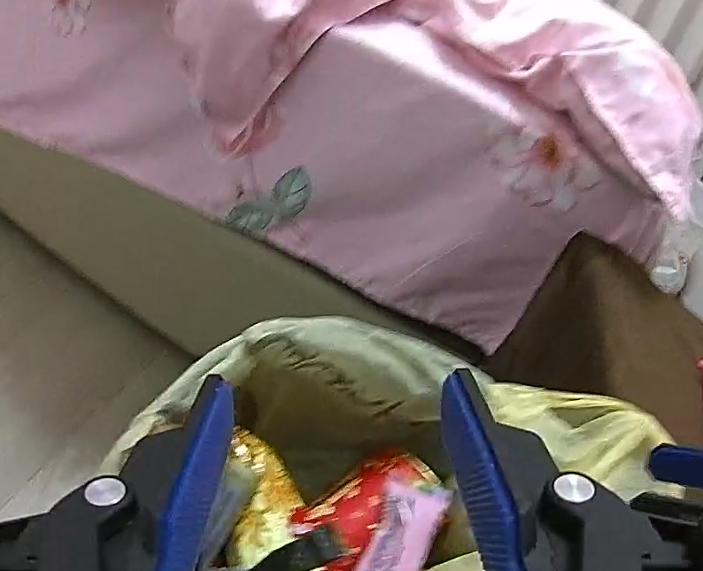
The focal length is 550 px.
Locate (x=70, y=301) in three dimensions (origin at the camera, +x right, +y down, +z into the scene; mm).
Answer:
(-463, 31, 814)

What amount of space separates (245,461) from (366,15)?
456 mm

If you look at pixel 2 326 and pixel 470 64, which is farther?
pixel 2 326

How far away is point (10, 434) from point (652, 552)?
775mm

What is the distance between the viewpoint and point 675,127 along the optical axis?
0.416 metres

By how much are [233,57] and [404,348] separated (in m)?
0.331

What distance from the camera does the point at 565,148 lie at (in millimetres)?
474

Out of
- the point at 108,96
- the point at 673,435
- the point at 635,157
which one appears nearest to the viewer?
the point at 673,435

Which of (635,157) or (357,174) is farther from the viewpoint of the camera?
(357,174)

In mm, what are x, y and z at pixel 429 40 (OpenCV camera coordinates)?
(82, -251, 515)

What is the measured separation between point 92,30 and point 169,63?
133 mm

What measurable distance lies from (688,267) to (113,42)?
202.6 cm

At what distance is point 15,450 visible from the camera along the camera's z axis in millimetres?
613

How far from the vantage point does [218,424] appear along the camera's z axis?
11.0 centimetres

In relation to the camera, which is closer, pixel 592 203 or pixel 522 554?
pixel 522 554

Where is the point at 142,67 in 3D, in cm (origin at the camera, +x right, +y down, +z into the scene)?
(-24.9, -25.8, 57.7)

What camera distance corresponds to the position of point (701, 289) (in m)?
1.645

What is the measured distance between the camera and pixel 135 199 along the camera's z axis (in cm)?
68.5

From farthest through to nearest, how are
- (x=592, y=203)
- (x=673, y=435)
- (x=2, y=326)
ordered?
(x=2, y=326), (x=592, y=203), (x=673, y=435)

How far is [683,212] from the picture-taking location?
40.8cm

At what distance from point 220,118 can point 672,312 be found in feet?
1.593

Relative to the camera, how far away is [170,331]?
0.807m

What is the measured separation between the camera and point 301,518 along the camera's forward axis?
10.26 inches
